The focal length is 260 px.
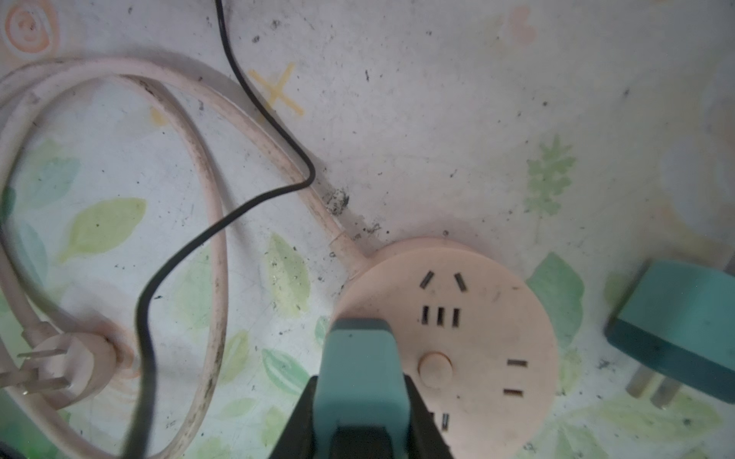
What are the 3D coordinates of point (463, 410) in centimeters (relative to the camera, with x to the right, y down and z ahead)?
(4.1, 6.4, 10.3)

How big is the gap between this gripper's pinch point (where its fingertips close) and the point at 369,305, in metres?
0.027

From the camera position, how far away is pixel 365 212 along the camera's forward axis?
0.124 m

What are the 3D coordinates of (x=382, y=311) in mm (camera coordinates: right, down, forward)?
(8, 26, 100)

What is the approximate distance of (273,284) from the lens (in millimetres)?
133

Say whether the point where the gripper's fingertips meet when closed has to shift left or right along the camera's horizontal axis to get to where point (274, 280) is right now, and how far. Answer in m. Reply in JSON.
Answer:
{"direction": "left", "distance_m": 0.045}

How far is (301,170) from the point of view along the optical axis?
0.123 m

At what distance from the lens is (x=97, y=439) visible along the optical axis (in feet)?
0.505

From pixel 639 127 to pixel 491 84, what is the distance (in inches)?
2.59

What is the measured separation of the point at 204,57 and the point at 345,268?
0.370 ft

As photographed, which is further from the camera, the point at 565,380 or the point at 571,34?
the point at 565,380

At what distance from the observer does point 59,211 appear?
13.5 centimetres

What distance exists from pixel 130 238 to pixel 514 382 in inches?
7.53

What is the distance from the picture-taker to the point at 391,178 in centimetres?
12.1

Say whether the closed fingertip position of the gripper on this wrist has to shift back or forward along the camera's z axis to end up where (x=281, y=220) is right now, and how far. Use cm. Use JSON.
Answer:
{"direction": "forward", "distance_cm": 3.3}

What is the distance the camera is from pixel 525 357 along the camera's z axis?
0.099 meters

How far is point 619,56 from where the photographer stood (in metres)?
0.108

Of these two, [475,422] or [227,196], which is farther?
[227,196]

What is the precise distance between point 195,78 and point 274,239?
79mm

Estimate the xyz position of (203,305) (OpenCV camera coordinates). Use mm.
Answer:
(-84, 33, 137)

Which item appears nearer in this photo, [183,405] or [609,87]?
[609,87]

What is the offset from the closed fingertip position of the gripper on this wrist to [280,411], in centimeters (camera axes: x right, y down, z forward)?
(-4.5, 3.8, 4.8)

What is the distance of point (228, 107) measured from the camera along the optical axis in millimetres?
119

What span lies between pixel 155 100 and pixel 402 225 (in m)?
0.130

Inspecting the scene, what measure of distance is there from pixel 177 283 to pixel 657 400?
250mm
